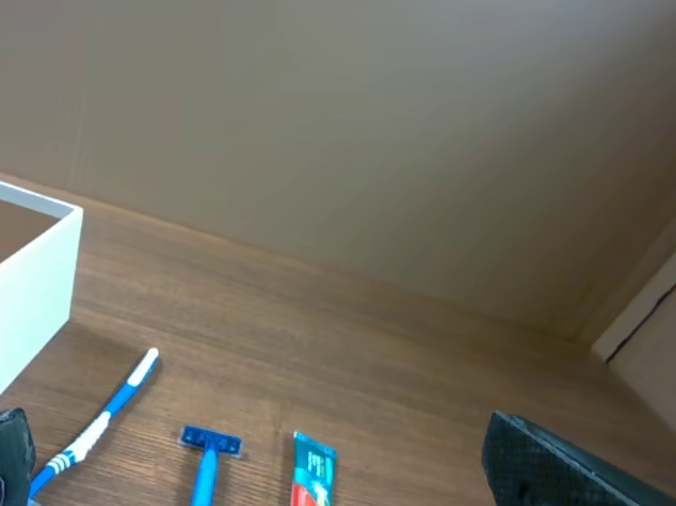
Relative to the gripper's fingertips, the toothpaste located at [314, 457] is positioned 30 mm right, 189 mm down and 169 mm forward.
